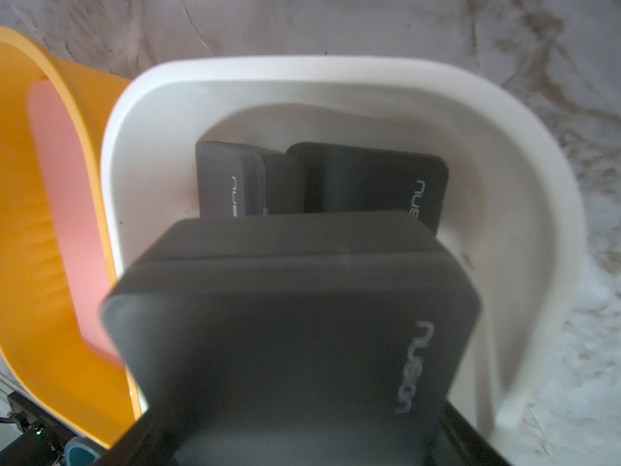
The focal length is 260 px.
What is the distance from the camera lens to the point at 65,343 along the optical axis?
0.23 metres

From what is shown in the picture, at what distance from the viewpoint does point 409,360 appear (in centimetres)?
4.9

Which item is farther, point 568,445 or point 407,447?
point 568,445

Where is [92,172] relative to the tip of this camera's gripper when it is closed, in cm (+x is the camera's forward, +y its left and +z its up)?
(1.2, 9.1, 7.4)

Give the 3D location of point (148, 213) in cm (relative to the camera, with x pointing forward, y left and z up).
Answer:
(12.5, 7.9, 0.9)

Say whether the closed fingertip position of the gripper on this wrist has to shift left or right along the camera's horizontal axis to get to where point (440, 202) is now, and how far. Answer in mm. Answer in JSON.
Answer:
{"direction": "right", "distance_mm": 52}

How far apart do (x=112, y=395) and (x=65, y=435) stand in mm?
300

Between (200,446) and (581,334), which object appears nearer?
(200,446)

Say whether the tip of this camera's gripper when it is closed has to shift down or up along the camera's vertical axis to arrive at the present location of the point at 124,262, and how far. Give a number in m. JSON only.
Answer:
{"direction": "up", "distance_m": 0.037}

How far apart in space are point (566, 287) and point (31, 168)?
0.32 meters

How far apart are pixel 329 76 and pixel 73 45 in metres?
0.22

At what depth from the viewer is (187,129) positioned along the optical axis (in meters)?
0.12

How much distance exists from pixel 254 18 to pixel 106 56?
0.11 metres

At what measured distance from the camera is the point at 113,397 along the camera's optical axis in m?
0.21

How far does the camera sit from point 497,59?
0.11 meters

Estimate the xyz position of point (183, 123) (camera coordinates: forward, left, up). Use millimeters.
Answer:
(114, 57, 46)

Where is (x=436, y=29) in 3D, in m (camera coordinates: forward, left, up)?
(0.110, -0.052, 0.079)

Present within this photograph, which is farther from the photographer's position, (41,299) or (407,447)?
(41,299)

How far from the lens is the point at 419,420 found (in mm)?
59

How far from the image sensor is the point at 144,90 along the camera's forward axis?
9.0cm

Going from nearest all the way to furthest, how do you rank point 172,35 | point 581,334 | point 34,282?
point 581,334 < point 172,35 < point 34,282

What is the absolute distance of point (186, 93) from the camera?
92mm

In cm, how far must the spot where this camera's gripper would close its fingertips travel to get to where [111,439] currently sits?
19.5

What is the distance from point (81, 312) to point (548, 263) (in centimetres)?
31.0

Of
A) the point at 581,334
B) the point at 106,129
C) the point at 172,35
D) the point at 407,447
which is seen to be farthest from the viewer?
the point at 172,35

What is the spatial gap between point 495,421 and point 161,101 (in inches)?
5.88

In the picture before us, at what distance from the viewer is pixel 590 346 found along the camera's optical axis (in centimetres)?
12.5
